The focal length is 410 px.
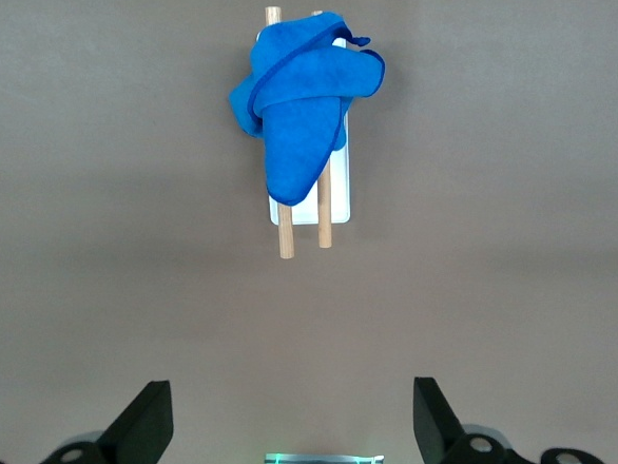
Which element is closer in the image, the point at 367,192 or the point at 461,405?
the point at 367,192

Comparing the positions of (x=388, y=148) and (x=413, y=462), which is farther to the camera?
(x=413, y=462)

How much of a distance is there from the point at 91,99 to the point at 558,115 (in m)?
0.590

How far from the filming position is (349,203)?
53.9 centimetres

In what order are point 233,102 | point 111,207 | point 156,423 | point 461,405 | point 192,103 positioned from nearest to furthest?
1. point 156,423
2. point 233,102
3. point 192,103
4. point 111,207
5. point 461,405

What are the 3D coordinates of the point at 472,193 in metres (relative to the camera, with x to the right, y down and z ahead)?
(0.218, -0.051, 0.536)

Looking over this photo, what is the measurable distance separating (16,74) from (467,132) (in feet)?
1.867

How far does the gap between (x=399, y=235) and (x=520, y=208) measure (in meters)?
0.166

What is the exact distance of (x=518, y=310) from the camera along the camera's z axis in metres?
0.583

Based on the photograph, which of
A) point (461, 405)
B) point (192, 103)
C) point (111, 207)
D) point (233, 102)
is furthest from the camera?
point (461, 405)

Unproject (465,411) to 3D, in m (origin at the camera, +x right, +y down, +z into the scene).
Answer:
(0.249, 0.285, 0.638)

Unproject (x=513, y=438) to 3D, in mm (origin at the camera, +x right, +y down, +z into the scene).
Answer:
(332, 335, 650)

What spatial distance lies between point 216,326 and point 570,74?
22.75 inches

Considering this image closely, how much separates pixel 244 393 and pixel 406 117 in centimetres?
47.5

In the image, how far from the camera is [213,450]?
2.220 feet

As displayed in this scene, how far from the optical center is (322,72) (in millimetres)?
378

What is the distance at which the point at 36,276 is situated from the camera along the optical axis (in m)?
0.593

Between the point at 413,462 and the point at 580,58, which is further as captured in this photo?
the point at 413,462

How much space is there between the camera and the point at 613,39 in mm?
476

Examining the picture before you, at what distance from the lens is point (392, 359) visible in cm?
61.4

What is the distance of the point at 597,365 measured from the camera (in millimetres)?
605

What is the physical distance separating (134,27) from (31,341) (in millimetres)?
479

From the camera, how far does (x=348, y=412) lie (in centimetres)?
64.6
